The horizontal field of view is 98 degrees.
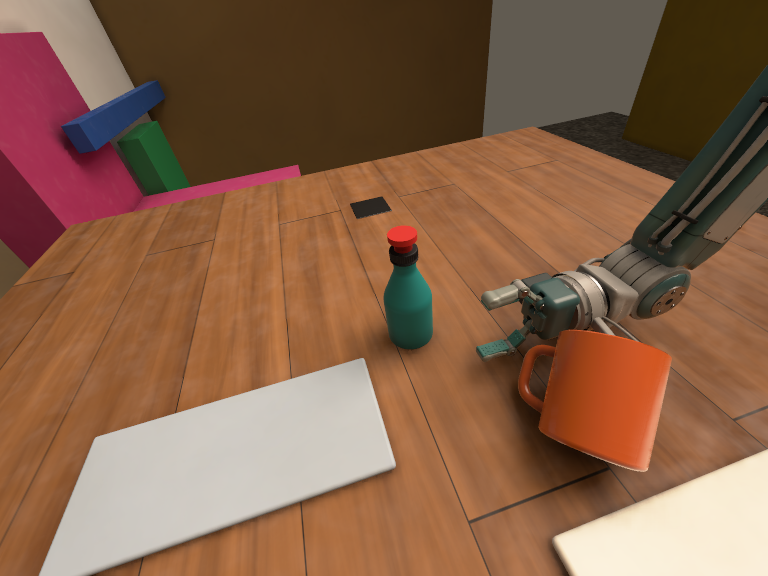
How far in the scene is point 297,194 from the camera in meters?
0.855

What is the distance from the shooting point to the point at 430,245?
0.612 metres

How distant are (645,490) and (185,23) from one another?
2300 millimetres

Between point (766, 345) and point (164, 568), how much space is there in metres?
0.657

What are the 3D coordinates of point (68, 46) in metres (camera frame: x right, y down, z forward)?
(-1.174, -0.899, 1.240)

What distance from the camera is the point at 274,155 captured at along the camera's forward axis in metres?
2.077

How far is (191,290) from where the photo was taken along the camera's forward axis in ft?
1.928

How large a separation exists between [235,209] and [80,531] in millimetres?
675

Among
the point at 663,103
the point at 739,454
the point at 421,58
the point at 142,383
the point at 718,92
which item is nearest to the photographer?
the point at 739,454

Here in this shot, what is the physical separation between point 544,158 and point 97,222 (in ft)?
3.819

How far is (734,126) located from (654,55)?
3.220m

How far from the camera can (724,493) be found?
0.895ft

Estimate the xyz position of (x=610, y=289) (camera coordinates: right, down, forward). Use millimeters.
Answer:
(233, 2, 343)

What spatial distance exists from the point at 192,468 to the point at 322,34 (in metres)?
2.115

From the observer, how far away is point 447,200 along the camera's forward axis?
0.738 meters

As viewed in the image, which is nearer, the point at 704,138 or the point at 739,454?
the point at 739,454

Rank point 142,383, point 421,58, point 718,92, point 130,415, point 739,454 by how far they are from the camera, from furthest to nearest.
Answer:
point 718,92
point 421,58
point 142,383
point 130,415
point 739,454

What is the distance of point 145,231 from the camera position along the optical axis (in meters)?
0.789

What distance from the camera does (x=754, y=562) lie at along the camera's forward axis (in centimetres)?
24.0

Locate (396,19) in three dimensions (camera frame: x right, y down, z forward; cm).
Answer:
(6.9, -147.6, 183.1)

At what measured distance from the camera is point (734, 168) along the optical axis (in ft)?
0.953

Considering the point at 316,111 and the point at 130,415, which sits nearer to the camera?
the point at 130,415

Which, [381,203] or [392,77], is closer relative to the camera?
[381,203]
